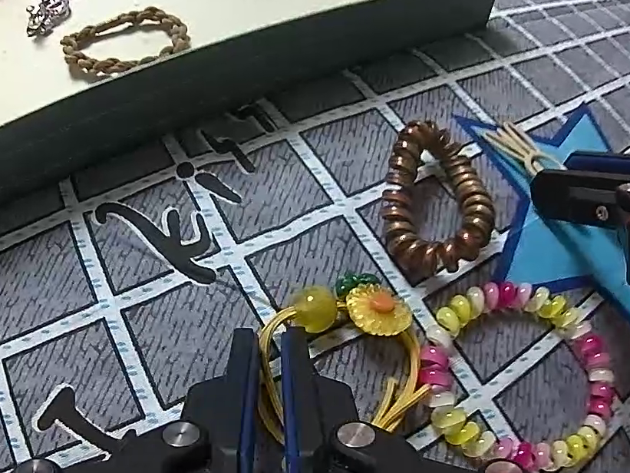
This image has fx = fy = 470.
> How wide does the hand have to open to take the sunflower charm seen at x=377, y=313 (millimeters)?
About 20 millimeters, judging by the image.
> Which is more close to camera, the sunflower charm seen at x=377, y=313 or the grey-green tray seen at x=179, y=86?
The sunflower charm is nearer the lens.
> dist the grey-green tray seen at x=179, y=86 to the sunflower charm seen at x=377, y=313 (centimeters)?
10.4 centimeters or so.
